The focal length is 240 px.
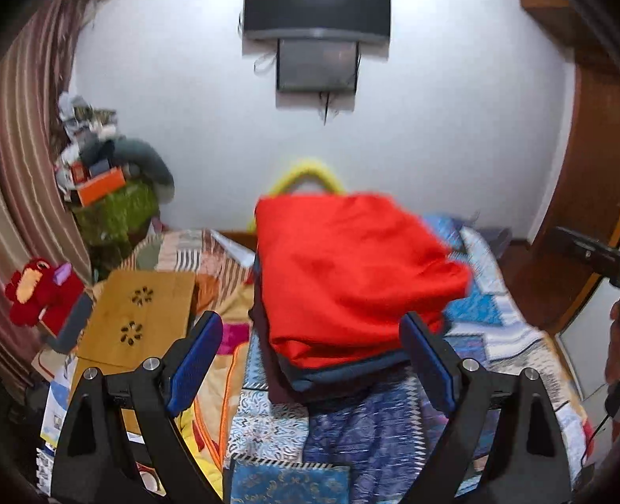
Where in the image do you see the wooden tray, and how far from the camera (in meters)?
[140,310], 0.532 meters

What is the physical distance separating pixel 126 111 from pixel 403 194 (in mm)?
1850

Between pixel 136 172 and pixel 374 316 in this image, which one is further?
pixel 136 172

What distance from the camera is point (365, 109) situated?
1.109 m

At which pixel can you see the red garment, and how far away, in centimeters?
(349,279), 23.9 centimeters

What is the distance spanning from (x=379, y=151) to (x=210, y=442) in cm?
142.9

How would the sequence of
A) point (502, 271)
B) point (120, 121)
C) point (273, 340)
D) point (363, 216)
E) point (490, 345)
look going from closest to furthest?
point (273, 340), point (363, 216), point (490, 345), point (120, 121), point (502, 271)

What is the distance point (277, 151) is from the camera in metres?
1.253

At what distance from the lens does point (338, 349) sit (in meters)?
0.215

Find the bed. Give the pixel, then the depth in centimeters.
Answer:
(487, 310), 51.4 centimeters

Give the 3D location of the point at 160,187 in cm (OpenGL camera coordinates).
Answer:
(-98.3, 41.8, -133.1)

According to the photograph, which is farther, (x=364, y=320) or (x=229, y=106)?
(x=229, y=106)

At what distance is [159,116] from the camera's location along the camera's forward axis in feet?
3.448

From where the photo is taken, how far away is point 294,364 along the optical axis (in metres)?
0.205

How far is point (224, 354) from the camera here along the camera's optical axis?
452 millimetres

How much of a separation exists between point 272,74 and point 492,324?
4.503ft

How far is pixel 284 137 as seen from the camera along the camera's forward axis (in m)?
1.210

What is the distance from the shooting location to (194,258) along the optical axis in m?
0.816

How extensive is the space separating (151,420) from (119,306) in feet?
2.284

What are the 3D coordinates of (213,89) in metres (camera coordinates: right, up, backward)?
(-0.520, 0.866, -1.009)
